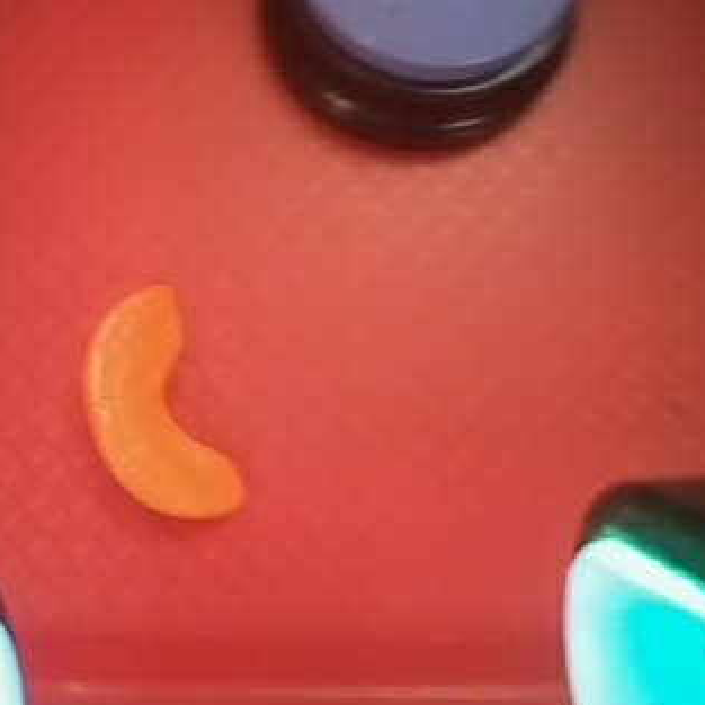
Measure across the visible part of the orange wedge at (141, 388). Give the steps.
Real size ≈ 5.5 cm
Opposite edges: (113, 309), (189, 519)
Apparent size = √((189 - 113)² + (519 - 309)²) = 223 px
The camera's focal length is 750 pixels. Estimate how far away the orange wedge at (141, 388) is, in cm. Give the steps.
Depth = focal length × real size / apparent size = 750 × 5.5 / 223 = 18.5 cm
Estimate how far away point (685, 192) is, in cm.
20.8
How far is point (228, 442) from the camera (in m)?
0.195
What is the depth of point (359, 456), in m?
0.196
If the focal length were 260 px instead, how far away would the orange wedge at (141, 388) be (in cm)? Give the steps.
Depth = focal length × real size / apparent size = 260 × 5.5 / 223 = 6.4 cm
